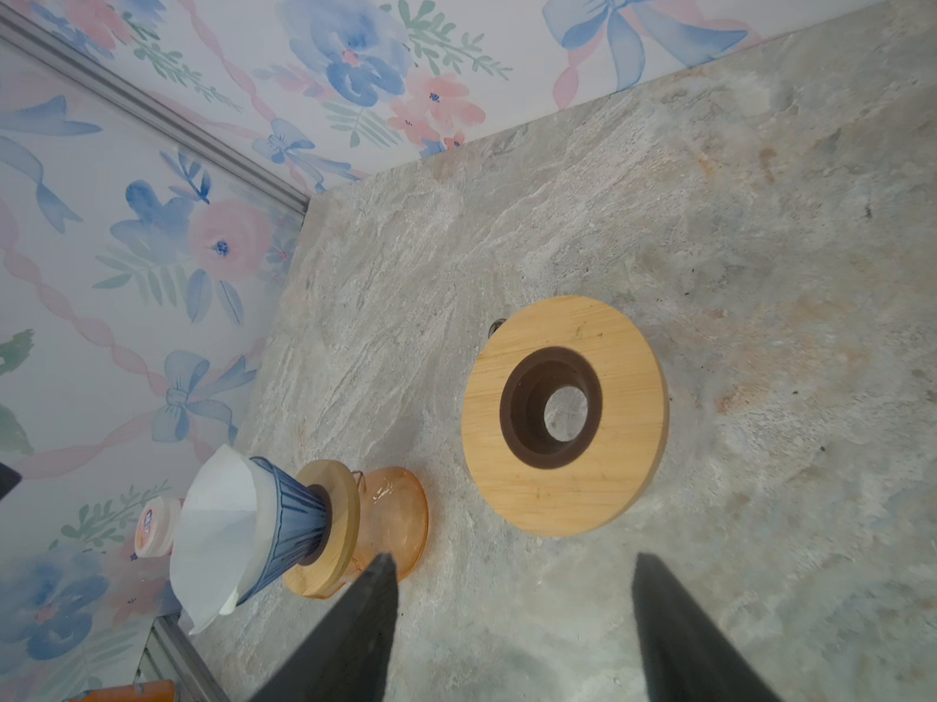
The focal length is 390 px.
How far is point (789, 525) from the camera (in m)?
0.24
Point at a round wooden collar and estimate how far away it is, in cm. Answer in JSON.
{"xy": [558, 486], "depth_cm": 19.6}
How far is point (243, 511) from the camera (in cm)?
26.4
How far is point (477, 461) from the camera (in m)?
0.23
